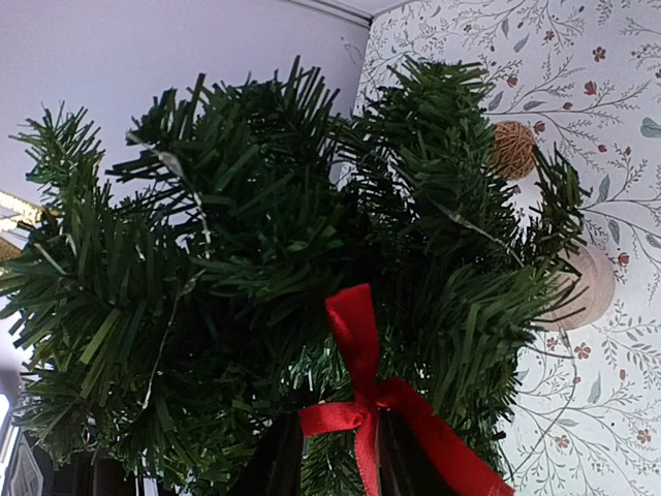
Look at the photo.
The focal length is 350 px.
Tell me the distance from the viewpoint to the red bow at [362, 398]. Report lengths in m. Answer: 0.090 m
what is distance of the spot at [271, 254] to the camera
Report lengths in m. Answer: 0.087 m
So how far away from us is the spot at [285, 314] in this picture? Report lengths in m. Answer: 0.096 m
If I'm looking through this camera, how far away is the spot at [95, 251]? Report lengths in m. Answer: 0.079 m
Do you think the spot at [273, 160] or the spot at [80, 337] is closer to the camera? Answer: the spot at [80, 337]
Which of these two is further from the camera: the spot at [275, 18], the spot at [431, 153]? Answer: the spot at [275, 18]
From the red bow at [362, 398], how far is the spot at [273, 160]? Report lengths in m. Answer: 0.081 m
In the actual world, the spot at [285, 314] is how far from the spot at [271, 254]? Report lengths in m. Answer: 0.020 m
